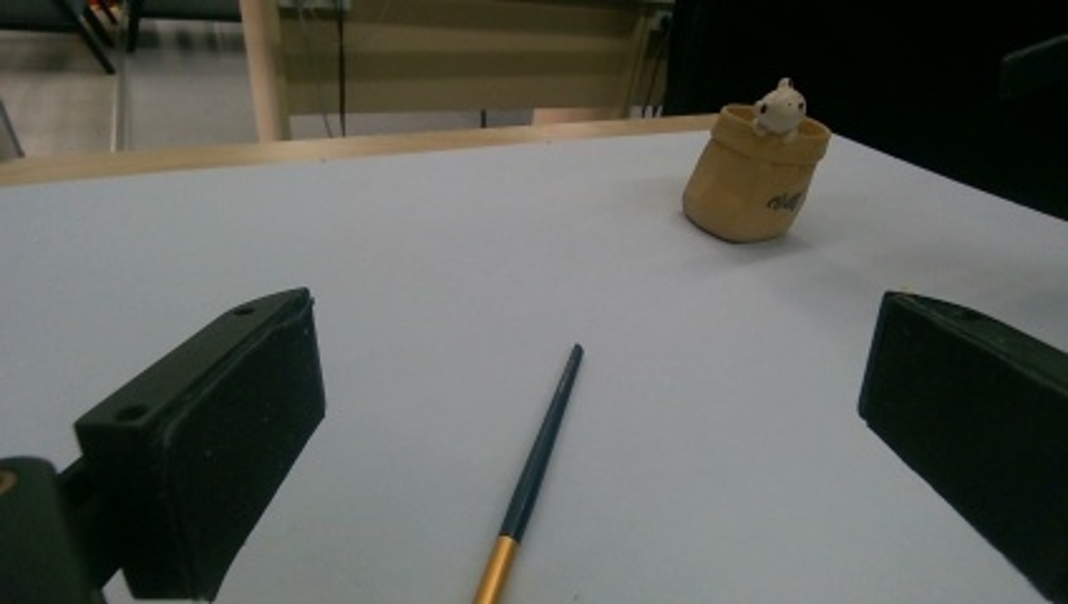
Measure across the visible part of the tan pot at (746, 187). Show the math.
Actual span ≈ 7.3 cm
Edges: (705, 150), (804, 195)
Span in pixels = √((804 - 705)² + (195 - 150)²) = 109 px
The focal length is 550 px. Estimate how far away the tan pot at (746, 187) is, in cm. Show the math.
Depth = focal length · actual span / span in pixels = 550 · 7.3 / 109 = 36.8 cm
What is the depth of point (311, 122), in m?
1.524
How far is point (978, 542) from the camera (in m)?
0.200
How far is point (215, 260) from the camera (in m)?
0.276
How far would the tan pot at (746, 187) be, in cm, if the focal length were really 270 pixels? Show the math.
Depth = focal length · actual span / span in pixels = 270 · 7.3 / 109 = 18.1 cm
